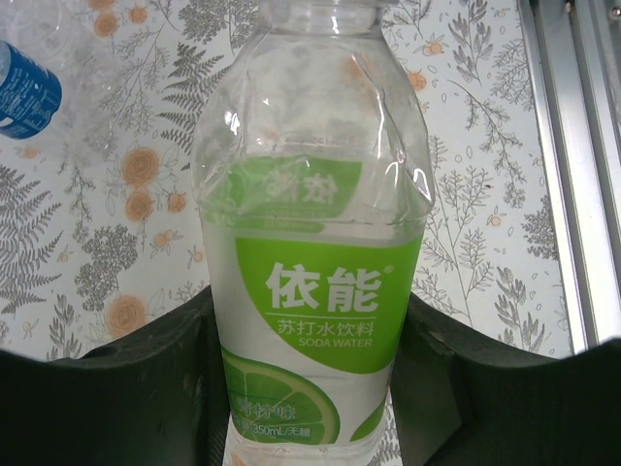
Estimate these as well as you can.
* **estimated depth of the bottle near (x=313, y=194):** 8.4 cm.
* **measured depth of the table near (x=471, y=194):** 32.5 cm.
* **farther item, the point at (x=453, y=206) vs the point at (x=226, y=23):** The point at (x=226, y=23).
* **the point at (x=178, y=217) range from camera:** 36.2 cm.
